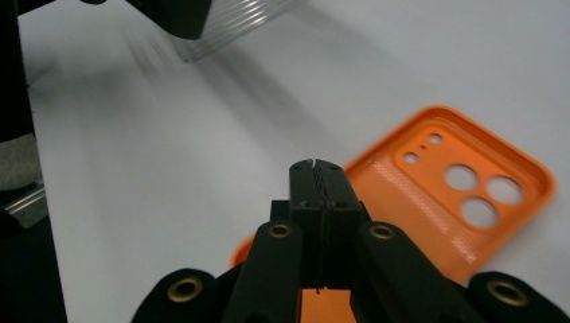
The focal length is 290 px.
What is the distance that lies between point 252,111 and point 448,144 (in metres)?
0.131

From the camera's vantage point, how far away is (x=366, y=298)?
6.6 centimetres

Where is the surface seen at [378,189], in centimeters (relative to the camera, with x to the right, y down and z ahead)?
(5.2, 1.5, 16.2)

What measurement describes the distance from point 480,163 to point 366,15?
16.0cm

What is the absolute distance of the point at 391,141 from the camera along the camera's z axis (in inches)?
6.90

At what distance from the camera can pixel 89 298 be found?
0.164m

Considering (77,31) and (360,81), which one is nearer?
(360,81)

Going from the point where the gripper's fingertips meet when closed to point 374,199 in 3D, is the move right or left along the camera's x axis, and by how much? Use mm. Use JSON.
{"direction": "right", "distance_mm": 40}

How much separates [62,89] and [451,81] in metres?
0.340

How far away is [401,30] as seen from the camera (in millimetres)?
231

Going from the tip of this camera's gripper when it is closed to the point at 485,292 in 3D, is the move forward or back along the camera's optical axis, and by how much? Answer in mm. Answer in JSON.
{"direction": "back", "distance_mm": 59}

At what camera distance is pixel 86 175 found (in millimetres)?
215

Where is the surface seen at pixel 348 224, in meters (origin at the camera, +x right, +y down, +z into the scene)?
(0.017, 0.016, 0.075)

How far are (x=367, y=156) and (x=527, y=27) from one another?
0.160 meters

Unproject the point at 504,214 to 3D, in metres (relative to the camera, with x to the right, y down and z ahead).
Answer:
(0.108, 0.026, 0.142)

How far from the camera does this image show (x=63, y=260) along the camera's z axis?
0.181 metres

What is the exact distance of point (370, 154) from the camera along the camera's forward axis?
0.168 metres

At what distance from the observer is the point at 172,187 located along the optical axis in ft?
0.635

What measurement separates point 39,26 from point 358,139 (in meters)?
0.432

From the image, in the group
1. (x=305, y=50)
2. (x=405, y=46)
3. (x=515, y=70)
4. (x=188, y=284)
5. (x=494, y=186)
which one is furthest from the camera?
(x=305, y=50)

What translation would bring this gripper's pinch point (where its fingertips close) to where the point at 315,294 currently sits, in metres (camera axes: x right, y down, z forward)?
(0.006, 0.055, 0.028)

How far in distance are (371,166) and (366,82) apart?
7.1 centimetres

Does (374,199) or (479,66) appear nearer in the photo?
(374,199)

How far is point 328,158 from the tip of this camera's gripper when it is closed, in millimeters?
73

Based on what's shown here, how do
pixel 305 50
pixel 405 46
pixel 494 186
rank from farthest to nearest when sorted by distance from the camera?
1. pixel 305 50
2. pixel 405 46
3. pixel 494 186

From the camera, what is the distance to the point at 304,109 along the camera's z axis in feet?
0.678
